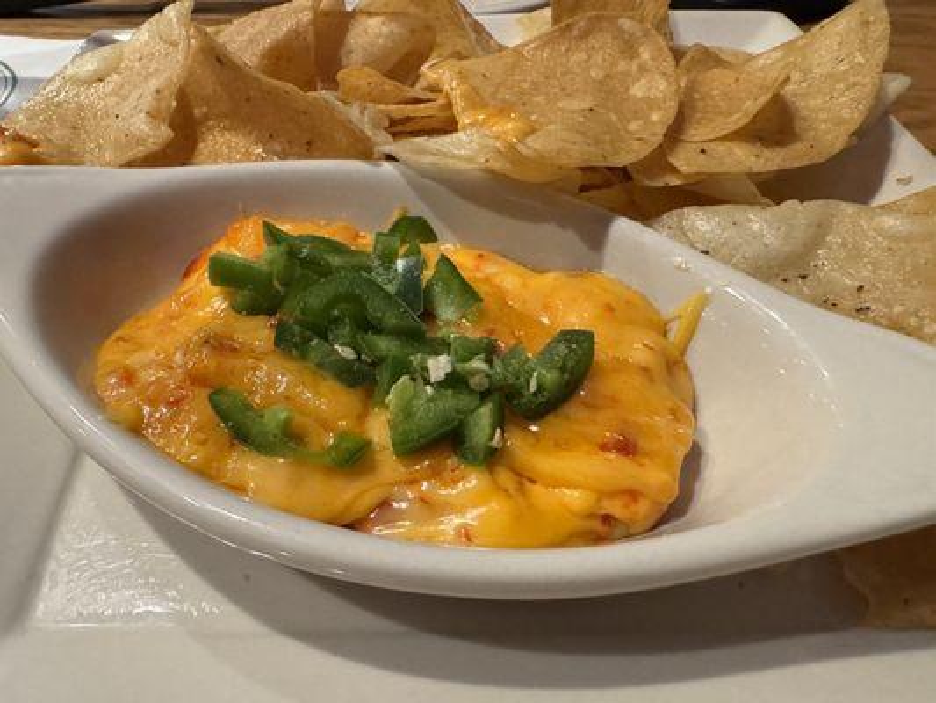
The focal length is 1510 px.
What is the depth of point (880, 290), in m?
0.359
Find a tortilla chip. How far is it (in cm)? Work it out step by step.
Pixel: (573, 92)
Opposite edges: (450, 97), (675, 88)
Size in pixels = √((675 - 450)² + (97 - 88)²) = 225 px
Actual size ≈ 5.8 cm
Distance = focal length × actual size / size in pixels = 1510 × 5.8 / 225 = 38.9 cm
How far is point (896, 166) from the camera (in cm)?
41.7
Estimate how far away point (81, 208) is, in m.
0.349
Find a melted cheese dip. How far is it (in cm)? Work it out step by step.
Pixel: (427, 487)
Opposite edges: (95, 376), (691, 440)
Size in pixels = √((691 - 95)² + (440 - 376)²) = 599 px
Actual size ≈ 12.3 cm
Distance = focal length × actual size / size in pixels = 1510 × 12.3 / 599 = 31.0 cm
